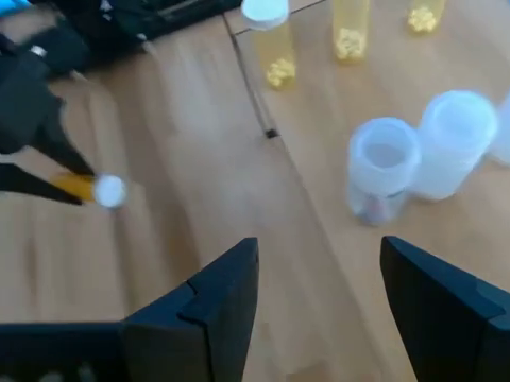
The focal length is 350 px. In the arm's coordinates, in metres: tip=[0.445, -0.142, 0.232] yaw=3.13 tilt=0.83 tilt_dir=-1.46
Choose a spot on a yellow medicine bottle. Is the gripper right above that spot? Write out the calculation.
Yellow medicine bottle: pixel (275, 48)
Spot straight below the gripper: (335, 323)
Error right in the image ≈ -0.028 m
Error up in the image ≈ 0.145 m
Image right, in the arm's axes = (cos(yaw), sin(yaw)) = (cos(3.13), sin(3.13)) = (-1.000, 0.012)
Image up, in the arm's axes = (-sin(yaw), cos(yaw)) = (-0.012, -1.000)
Move = error right * image right + error up * image up = -0.028 * (-1.000, 0.012) + 0.145 * (-0.012, -1.000) = (0.026, -0.145) m
Target = tip + move = (0.445, -0.142) + (0.026, -0.145) = (0.471, -0.287) m
Length of the move = sqrt(0.026^2 + (-0.145)^2) = 0.147 m
Lined up (within 0.02 m)? 0.147 >= 0.02, so no
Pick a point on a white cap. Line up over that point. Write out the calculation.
White cap: pixel (266, 21)
Spot straight below the gripper: (335, 323)
Error right in the image ≈ -0.029 m
Error up in the image ≈ 0.141 m
Image right, in the arm's axes = (cos(yaw), sin(yaw)) = (cos(3.13), sin(3.13)) = (-1.000, 0.012)
Image up, in the arm's axes = (-sin(yaw), cos(yaw)) = (-0.012, -1.000)
Move = error right * image right + error up * image up = -0.029 * (-1.000, 0.012) + 0.141 * (-0.012, -1.000) = (0.027, -0.141) m
Target = tip + move = (0.445, -0.142) + (0.027, -0.141) = (0.472, -0.283) m
Length of the move = sqrt(0.027^2 + (-0.141)^2) = 0.144 m
Lined up before moving (within 0.02 m)? 0.144 >= 0.02, so no
